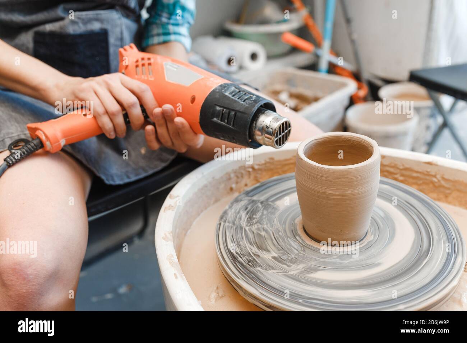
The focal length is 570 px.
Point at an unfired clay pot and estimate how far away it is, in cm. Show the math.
Pixel: (337, 185)
Edge pixels: (333, 243), (341, 132)
Size in pixels = √((341 - 333)² + (243 - 132)²) = 111 px
Actual size ≈ 12.4 cm
Distance from the camera = focal length · actual size / size in pixels = 570 · 12.4 / 111 = 63.7 cm
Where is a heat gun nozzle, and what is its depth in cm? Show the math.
Pixel: (271, 128)
Edge pixels: (256, 117), (286, 141)
Size in pixels = √((286 - 256)² + (141 - 117)²) = 38 px
Actual size ≈ 4.5 cm
Distance from the camera = focal length · actual size / size in pixels = 570 · 4.5 / 38 = 67.5 cm
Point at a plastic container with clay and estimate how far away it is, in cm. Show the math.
Pixel: (312, 89)
Edge pixels: (252, 73), (346, 107)
Size in pixels = √((346 - 252)² + (107 - 73)²) = 100 px
Actual size ≈ 26.3 cm
Distance from the camera = focal length · actual size / size in pixels = 570 · 26.3 / 100 = 149.9 cm
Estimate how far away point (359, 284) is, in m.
0.603
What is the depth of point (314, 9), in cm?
181.2
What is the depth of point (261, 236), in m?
0.675
